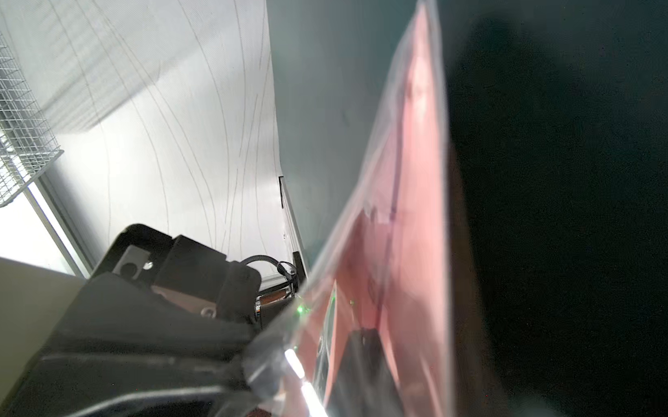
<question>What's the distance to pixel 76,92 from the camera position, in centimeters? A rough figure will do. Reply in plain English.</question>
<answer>In camera coordinates, pixel 76,92 has a depth of 47 cm.</answer>
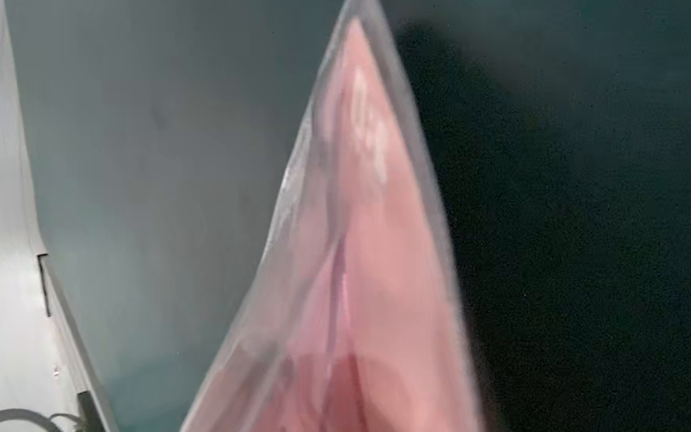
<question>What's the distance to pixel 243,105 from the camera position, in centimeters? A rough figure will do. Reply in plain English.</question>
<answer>In camera coordinates, pixel 243,105 has a depth of 12 cm.</answer>
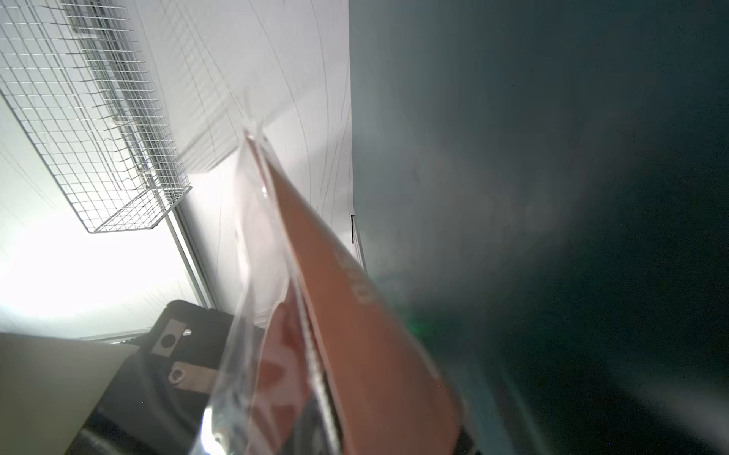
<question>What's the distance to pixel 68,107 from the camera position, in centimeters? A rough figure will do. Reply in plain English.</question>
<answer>In camera coordinates, pixel 68,107 has a depth of 44 cm.</answer>
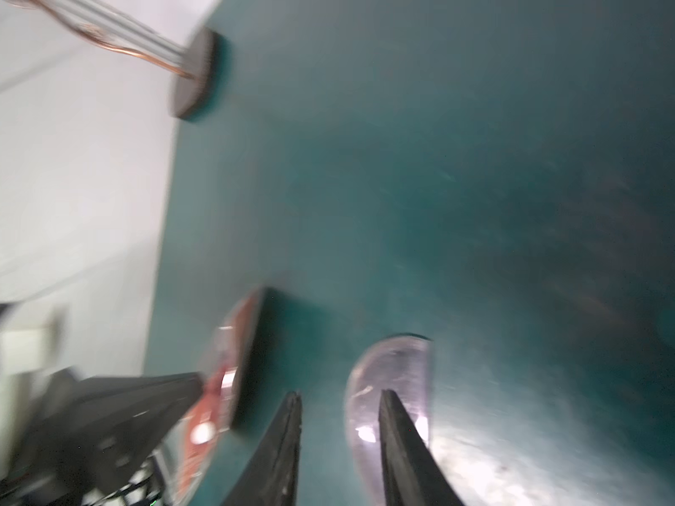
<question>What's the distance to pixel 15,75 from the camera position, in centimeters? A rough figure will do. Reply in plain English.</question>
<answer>In camera coordinates, pixel 15,75 has a depth of 49 cm.</answer>
